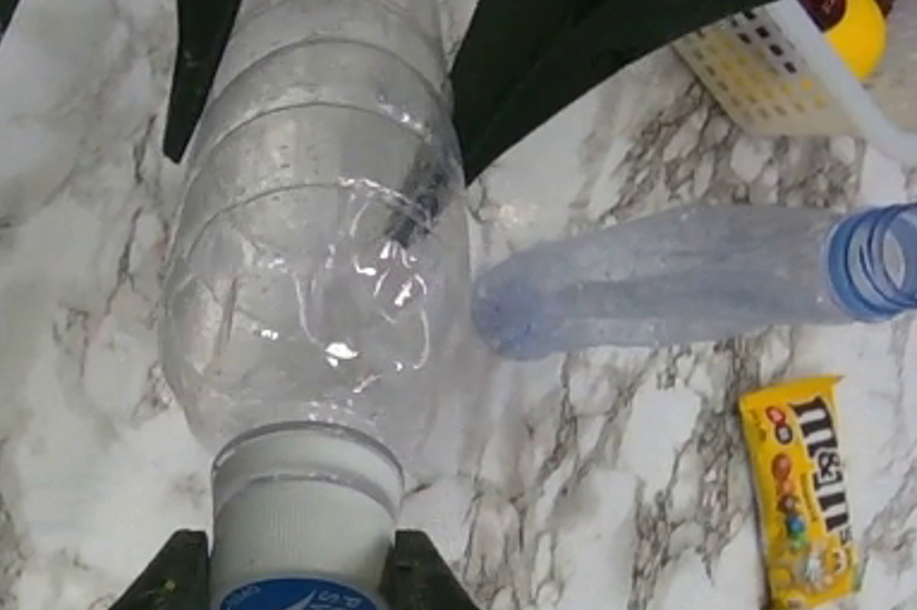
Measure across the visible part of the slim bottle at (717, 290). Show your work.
Physical size ~ 4.7 cm
Edge pixels: (708, 205), (723, 339)
Size in pixels = sqrt((723 - 708)**2 + (339 - 205)**2) = 135 px
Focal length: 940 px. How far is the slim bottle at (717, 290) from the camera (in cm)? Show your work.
Depth = focal length * physical size / size in pixels = 940 * 4.7 / 135 = 32.7 cm
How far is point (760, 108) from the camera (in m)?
0.467
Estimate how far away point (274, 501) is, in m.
0.139
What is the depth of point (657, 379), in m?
0.489
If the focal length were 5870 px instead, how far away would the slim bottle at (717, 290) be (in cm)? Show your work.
Depth = focal length * physical size / size in pixels = 5870 * 4.7 / 135 = 204.4 cm
